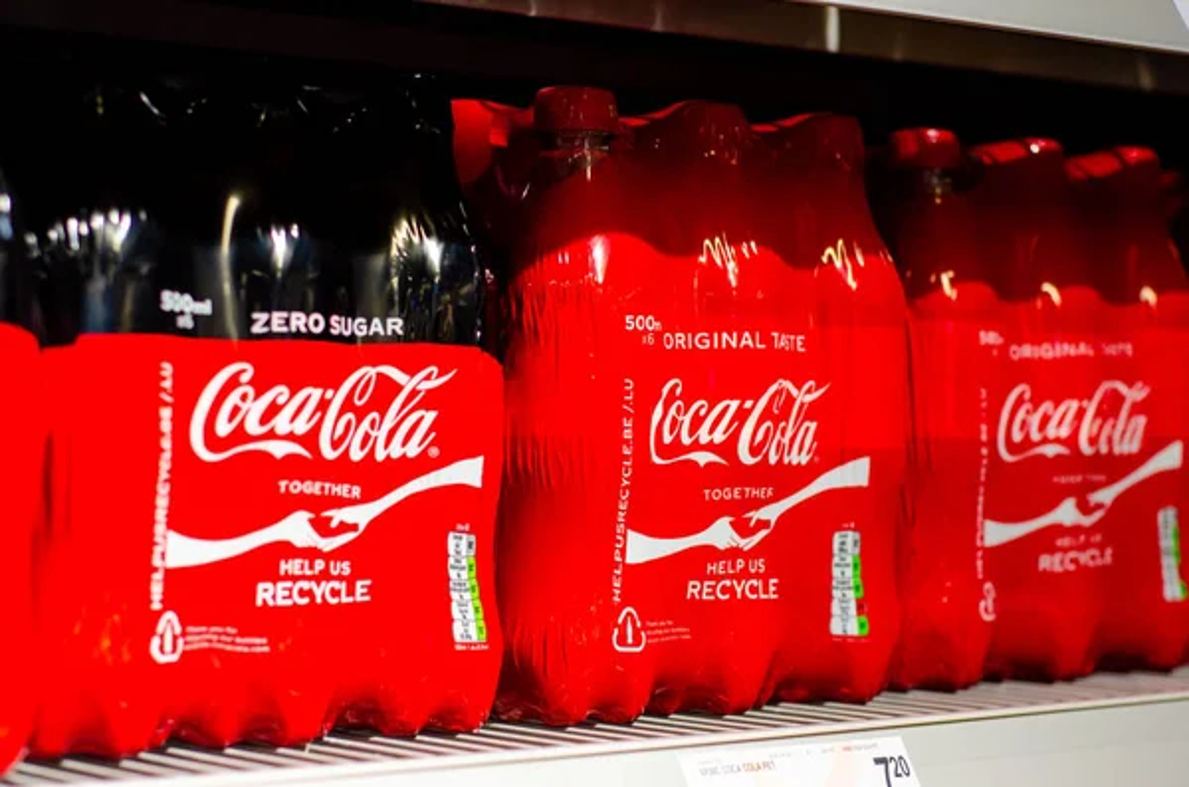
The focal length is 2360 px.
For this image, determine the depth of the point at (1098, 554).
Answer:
99.6 centimeters
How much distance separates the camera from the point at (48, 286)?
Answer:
79.1 centimeters
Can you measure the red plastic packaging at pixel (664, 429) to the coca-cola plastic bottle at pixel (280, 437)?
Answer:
15.1 centimeters
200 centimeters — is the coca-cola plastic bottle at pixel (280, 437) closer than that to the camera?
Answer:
Yes
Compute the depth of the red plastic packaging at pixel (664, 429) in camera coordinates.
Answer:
88.5 centimeters
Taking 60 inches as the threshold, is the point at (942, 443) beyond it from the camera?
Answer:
No
